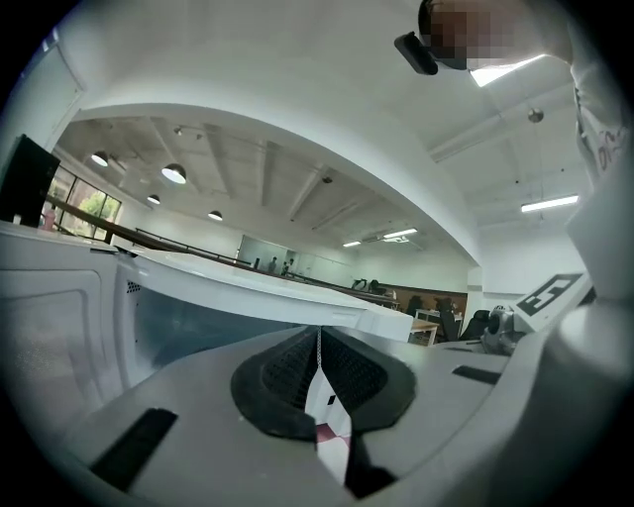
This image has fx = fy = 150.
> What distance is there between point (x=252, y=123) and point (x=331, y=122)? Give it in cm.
80.4 centimeters.
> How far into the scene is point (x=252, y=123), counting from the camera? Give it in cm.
99.8 centimeters.
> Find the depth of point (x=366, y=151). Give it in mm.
1410 millimeters.
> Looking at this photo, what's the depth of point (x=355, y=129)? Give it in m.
1.391 meters.
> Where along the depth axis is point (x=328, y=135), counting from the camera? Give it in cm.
123.5 centimeters.
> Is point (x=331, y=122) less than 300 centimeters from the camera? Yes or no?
Yes.
